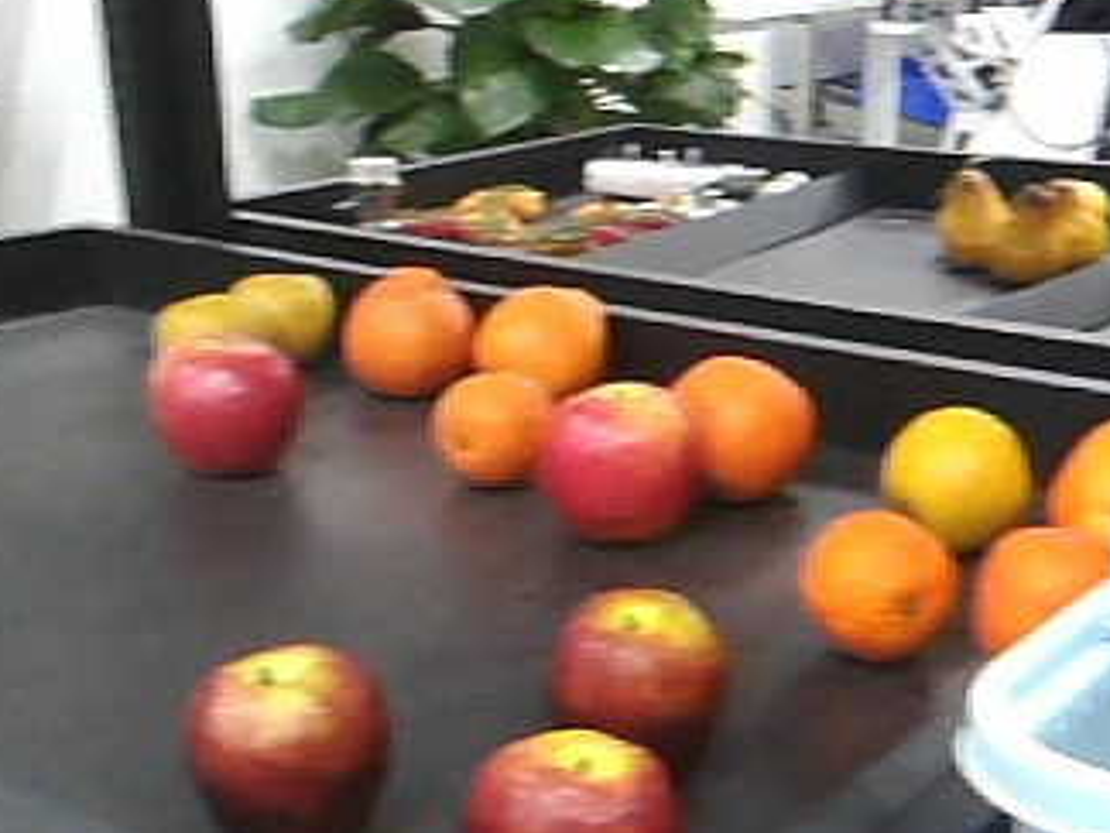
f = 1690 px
Operator: If a cloth is pulled across the picture starting from the right edge, which gets covered first: the orange at (755, 419) or the darker red apple at (231, 395)?
Robot: the orange
Operator: If I exchange the positions of the orange at (755, 419) and the darker red apple at (231, 395), which way does the darker red apple at (231, 395) travel in this photo, left or right?
Robot: right
